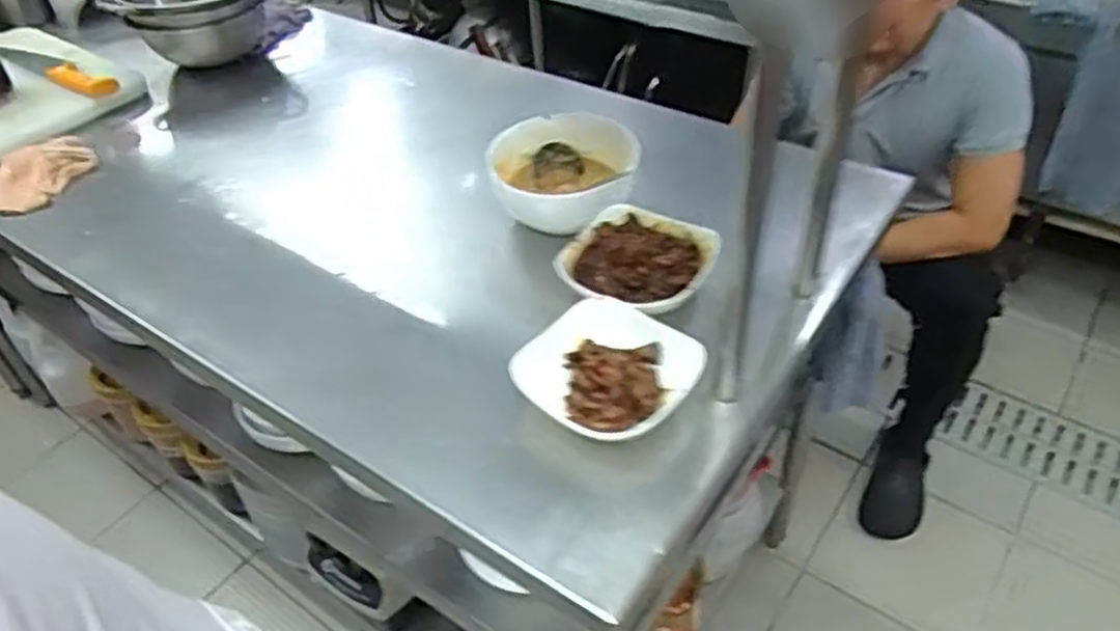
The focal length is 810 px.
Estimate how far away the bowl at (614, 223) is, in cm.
87.9
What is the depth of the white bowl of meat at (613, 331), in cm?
78.4
